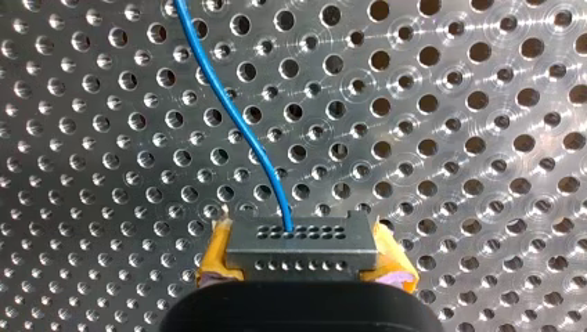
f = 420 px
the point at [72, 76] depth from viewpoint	0.21 m
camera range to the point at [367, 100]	0.19 m
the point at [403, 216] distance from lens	0.20 m
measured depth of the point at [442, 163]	0.19 m
